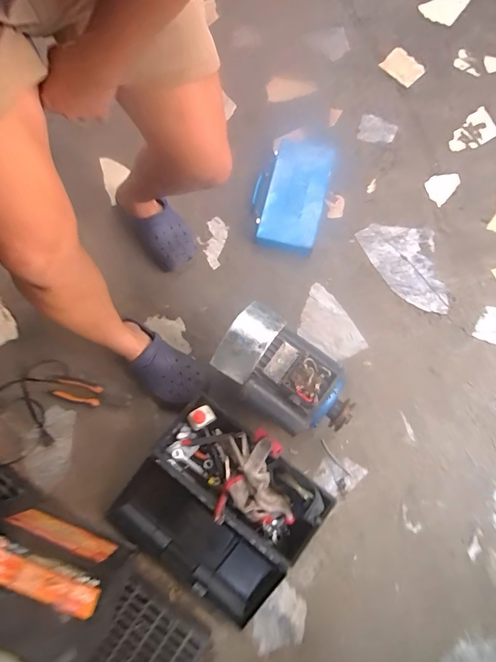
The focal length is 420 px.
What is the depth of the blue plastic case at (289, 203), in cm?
113.8
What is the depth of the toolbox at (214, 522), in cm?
89.5
